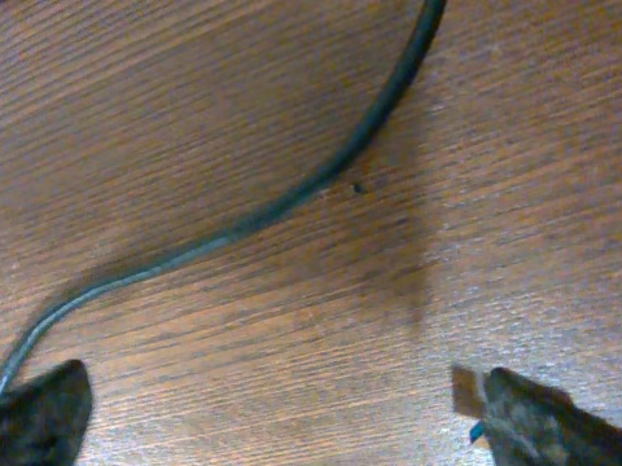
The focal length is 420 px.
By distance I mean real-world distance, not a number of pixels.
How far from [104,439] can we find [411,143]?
0.149m

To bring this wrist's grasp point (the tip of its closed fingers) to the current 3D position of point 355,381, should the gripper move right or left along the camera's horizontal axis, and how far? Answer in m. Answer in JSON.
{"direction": "right", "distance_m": 0.019}

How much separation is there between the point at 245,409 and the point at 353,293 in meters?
0.054

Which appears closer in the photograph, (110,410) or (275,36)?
(275,36)

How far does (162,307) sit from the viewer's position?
141 mm

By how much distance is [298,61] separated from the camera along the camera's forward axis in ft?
0.419

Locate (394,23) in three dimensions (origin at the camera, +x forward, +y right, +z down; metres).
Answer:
(0.123, 0.024, -0.061)

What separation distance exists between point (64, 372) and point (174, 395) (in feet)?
0.219

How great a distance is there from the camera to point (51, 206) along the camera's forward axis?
0.144 metres

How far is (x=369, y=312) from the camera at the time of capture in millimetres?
131

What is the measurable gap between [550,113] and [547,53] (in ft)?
0.053

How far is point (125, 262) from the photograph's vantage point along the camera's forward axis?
14.2 cm

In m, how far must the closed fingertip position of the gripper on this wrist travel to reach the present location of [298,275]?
0.044

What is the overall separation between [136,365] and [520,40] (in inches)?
6.22

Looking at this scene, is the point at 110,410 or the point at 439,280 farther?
the point at 110,410

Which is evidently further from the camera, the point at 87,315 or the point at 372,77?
the point at 87,315

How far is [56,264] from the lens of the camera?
14.6 cm

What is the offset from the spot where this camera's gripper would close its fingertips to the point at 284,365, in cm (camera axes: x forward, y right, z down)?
(4.2, -0.4, 0.9)

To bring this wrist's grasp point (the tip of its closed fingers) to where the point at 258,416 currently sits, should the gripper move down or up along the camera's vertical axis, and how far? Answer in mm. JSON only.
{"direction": "down", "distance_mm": 27}

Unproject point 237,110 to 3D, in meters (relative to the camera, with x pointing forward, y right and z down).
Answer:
(0.132, -0.023, -0.039)

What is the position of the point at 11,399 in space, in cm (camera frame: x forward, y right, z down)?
(7.0, -5.2, 2.9)

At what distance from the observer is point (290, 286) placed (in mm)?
134

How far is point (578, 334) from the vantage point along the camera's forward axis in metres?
0.123

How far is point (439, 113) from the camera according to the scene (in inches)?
4.85

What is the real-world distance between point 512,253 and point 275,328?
0.075 meters
